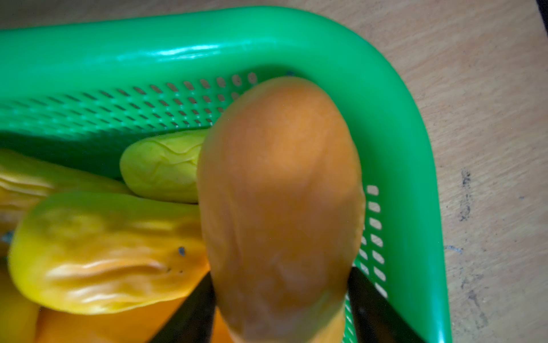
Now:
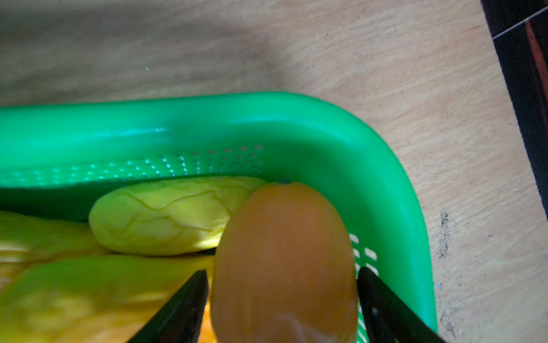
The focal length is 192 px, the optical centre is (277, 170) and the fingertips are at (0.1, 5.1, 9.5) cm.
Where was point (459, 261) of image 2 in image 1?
[483, 225]
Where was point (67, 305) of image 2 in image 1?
[83, 221]
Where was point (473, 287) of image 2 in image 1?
[500, 253]
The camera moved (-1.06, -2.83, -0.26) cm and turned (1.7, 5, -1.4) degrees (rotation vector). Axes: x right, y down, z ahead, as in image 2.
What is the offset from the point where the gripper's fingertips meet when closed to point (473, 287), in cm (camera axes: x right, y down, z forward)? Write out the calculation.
Same point in image 1: (500, 253)
Lens distortion: small, but non-square pixels can throw off triangulation
Estimated depth ~ 19.1 cm
Right of the camera ~ 19.6 cm
Down from the camera ~ 10.9 cm
From the fingertips = (right, down, depth) - fingertips = (19.6, 10.9, 19.1) - (0.1, 5.1, 9.5) = (19.5, 5.8, 9.6) cm
If I closed now, would that point be between the fingertips? no
